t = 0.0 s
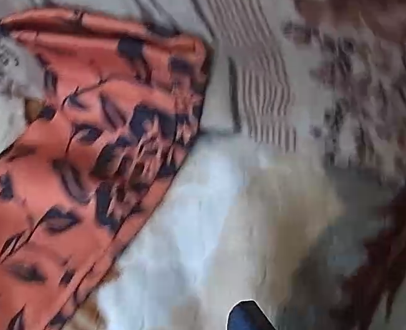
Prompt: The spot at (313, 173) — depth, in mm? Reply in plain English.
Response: The spot at (313, 173) lies at roughly 137 millimeters from the camera.

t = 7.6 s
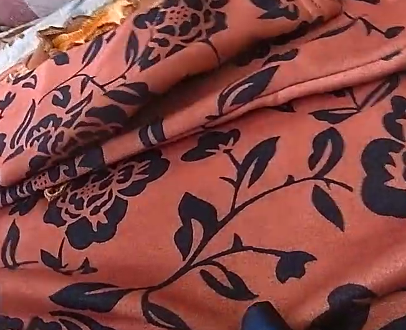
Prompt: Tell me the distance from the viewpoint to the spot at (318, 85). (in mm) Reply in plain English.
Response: The spot at (318, 85) sits 165 millimeters from the camera.

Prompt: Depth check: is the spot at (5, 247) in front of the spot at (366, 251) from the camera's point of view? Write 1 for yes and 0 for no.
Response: 0

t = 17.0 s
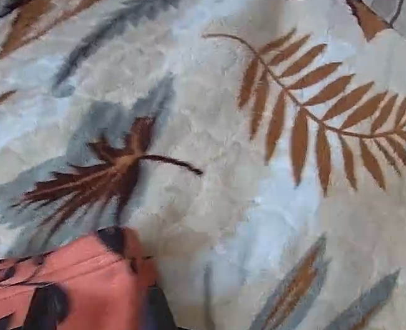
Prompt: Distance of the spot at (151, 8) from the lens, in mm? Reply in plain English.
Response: The spot at (151, 8) appears at a camera distance of 358 millimeters.

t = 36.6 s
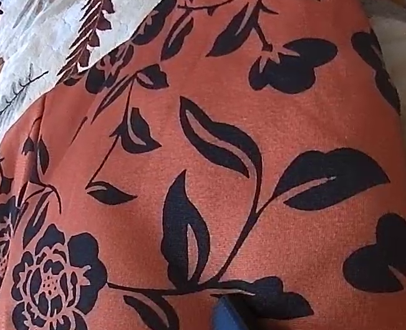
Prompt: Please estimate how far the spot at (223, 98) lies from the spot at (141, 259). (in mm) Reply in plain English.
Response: A string stretched from the spot at (223, 98) to the spot at (141, 259) would measure 61 millimeters.

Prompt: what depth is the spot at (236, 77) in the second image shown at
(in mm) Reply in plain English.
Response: The z-distance from the camera to the spot at (236, 77) in the second image shown is 192 millimeters.

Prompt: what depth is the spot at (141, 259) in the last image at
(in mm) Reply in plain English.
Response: The z-distance from the camera to the spot at (141, 259) in the last image is 126 millimeters.

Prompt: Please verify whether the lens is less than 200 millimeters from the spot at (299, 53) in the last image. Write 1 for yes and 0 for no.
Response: 1

